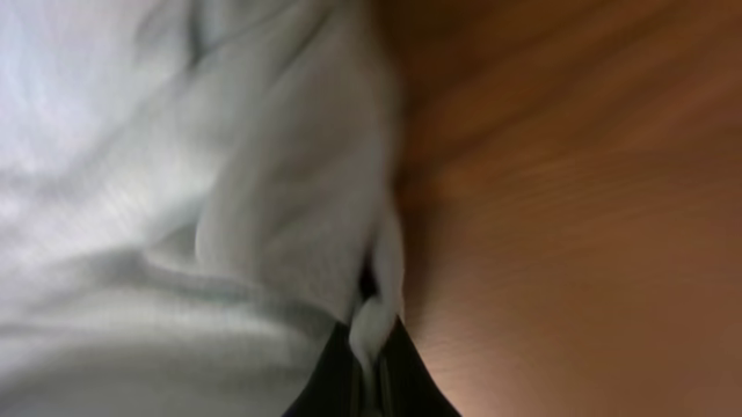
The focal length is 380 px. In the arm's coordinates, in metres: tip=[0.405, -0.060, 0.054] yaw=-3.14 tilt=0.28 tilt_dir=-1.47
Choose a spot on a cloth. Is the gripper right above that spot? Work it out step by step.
Cloth: at (199, 111)
Spot straight below the gripper: (372, 266)
Gap right in the image ≈ -0.069 m
Gap up in the image ≈ 0.063 m
Image right, in the arm's axes = (cos(yaw), sin(yaw)) = (cos(-3.14), sin(-3.14)) = (-1.000, -0.002)
Image up, in the arm's axes = (-sin(yaw), cos(yaw)) = (0.002, -1.000)
Move = gap right × image right + gap up × image up = -0.069 × (-1.000, -0.002) + 0.063 × (0.002, -1.000) = (0.069, -0.063) m
New position = tip + move = (0.405, -0.060) + (0.069, -0.063) = (0.474, -0.123) m
Length of the move = √(0.069² + (-0.063)²) = 0.093 m
Lined up (within 0.02 m)? 0.093 ≥ 0.02, so no
